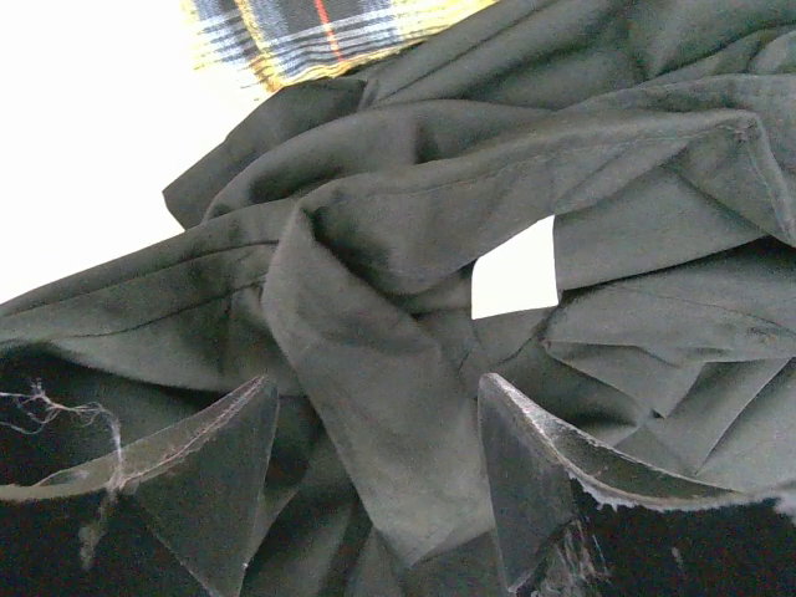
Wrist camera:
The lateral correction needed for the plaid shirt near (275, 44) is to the left.
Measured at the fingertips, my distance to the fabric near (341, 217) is 5 cm.
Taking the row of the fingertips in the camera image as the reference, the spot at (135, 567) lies below it.
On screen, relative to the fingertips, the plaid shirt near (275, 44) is higher.
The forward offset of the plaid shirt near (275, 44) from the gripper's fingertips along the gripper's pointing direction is 11 cm.
